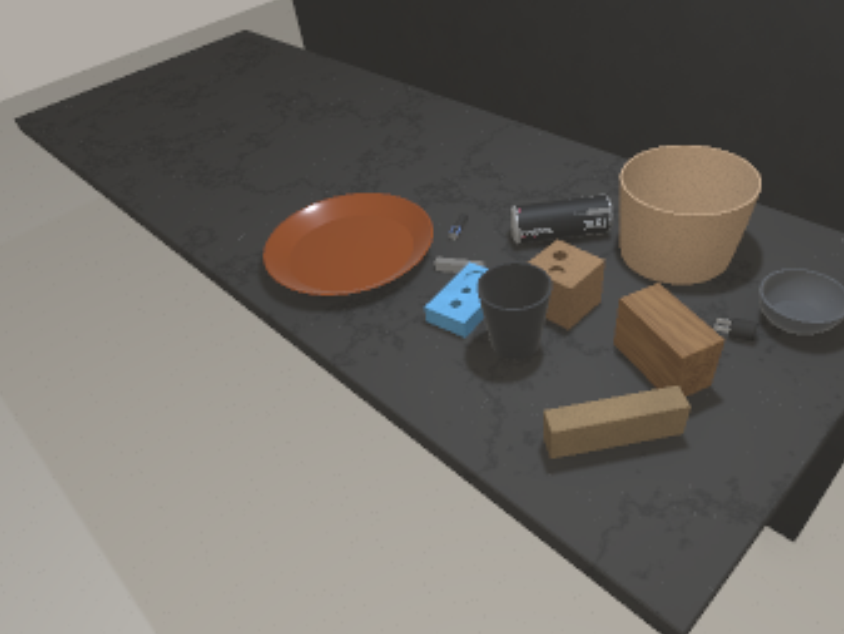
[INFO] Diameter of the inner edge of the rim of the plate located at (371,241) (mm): 236mm
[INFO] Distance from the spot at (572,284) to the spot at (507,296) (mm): 78mm
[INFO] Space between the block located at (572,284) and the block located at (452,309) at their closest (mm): 32mm
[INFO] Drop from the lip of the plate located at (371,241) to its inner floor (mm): 20mm
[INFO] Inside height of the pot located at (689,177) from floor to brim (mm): 103mm
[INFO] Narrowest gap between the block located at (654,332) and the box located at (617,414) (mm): 12mm
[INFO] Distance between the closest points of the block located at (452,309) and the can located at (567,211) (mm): 78mm
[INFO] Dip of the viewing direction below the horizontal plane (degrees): 42°
